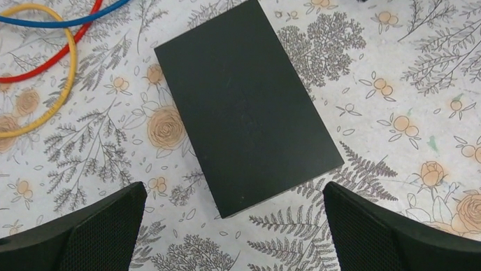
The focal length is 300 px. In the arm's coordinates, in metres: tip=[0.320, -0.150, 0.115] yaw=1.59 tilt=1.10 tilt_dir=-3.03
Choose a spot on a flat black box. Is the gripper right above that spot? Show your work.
Flat black box: pixel (246, 106)
Going straight down, the gripper lands at: (256, 195)
Offset right in the image ≈ -0.007 m
Offset up in the image ≈ 0.070 m
Image right, in the arm's axes = (cos(yaw), sin(yaw)) = (cos(1.59), sin(1.59)) = (-0.019, 1.000)
Image up, in the arm's axes = (-sin(yaw), cos(yaw)) = (-1.000, -0.019)
Move = offset right × image right + offset up × image up = -0.007 × (-0.019, 1.000) + 0.070 × (-1.000, -0.019) = (-0.070, -0.008) m
Target = tip + move = (0.320, -0.150) + (-0.070, -0.008) = (0.250, -0.158) m
Length of the move = √((-0.070)² + (-0.008)²) = 0.070 m
Lined up (within 0.02 m)? 0.070 ≥ 0.02, so no
